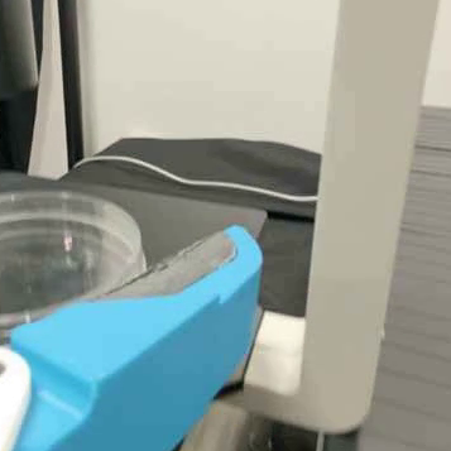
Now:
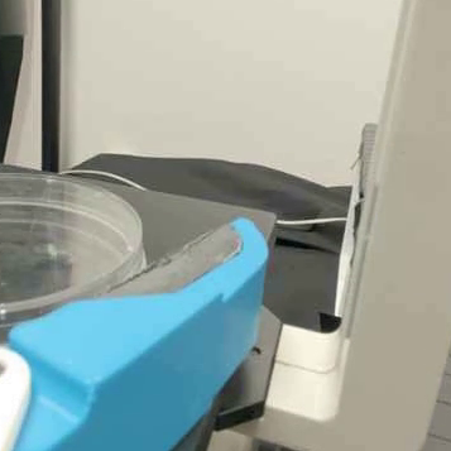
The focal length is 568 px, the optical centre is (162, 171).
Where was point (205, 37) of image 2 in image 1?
[221, 100]
